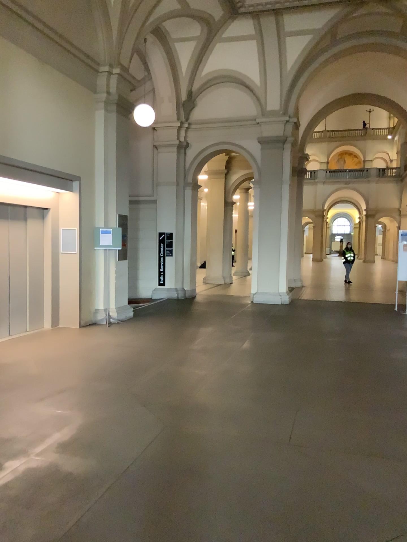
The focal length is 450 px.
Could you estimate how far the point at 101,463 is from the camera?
10.3 feet

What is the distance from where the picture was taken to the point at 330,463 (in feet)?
10.5

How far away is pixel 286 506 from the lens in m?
2.67

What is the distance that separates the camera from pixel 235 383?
4.85 metres

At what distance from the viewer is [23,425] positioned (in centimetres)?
369

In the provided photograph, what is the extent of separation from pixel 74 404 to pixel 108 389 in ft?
1.51

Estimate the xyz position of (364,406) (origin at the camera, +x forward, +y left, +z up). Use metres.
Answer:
(4.27, -1.53, -1.34)

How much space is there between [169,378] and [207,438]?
4.78 feet

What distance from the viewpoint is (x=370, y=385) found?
15.8ft

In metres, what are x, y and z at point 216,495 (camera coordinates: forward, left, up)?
(2.77, -0.08, -1.42)

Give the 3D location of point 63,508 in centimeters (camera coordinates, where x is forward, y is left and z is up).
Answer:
(260, 80, -141)

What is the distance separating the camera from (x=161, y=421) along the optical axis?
3.84m

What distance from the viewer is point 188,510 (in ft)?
8.58

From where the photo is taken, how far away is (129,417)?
3.92 m
